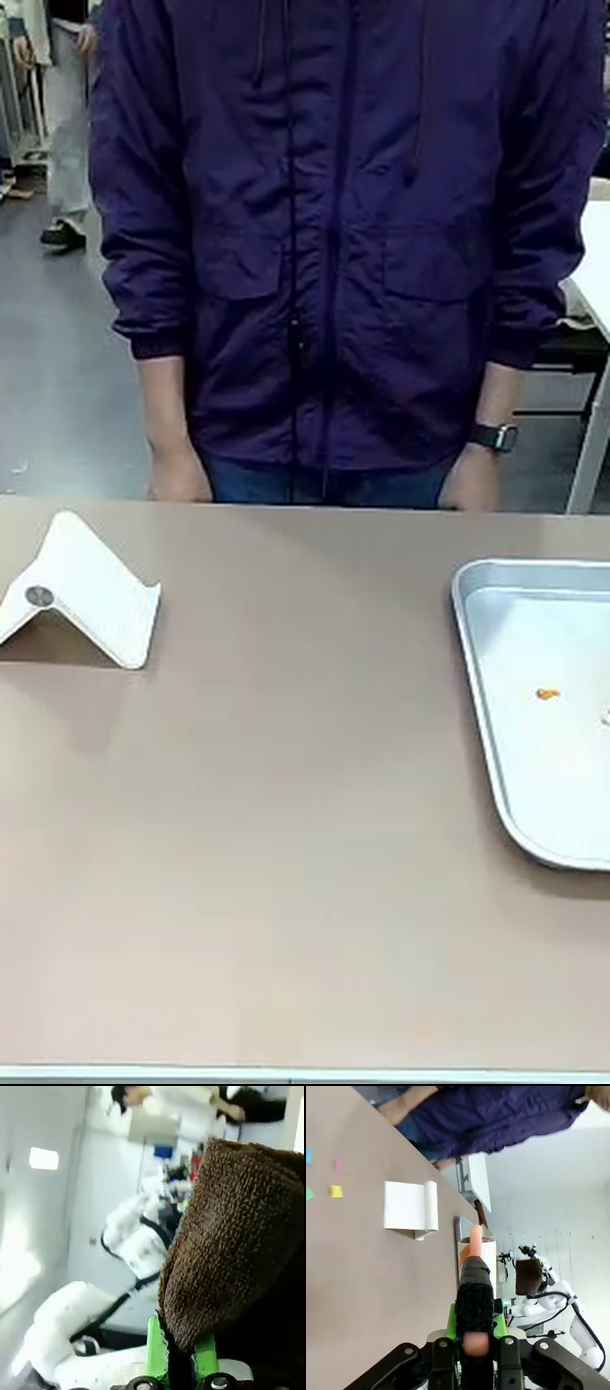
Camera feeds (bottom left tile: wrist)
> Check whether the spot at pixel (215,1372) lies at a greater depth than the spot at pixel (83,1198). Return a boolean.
false
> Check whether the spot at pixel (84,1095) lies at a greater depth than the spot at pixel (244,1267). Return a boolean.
true
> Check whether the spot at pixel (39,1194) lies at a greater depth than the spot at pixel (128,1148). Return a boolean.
false
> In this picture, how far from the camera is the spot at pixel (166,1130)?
19.7 feet
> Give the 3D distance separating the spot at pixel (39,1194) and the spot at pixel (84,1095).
6.7 feet
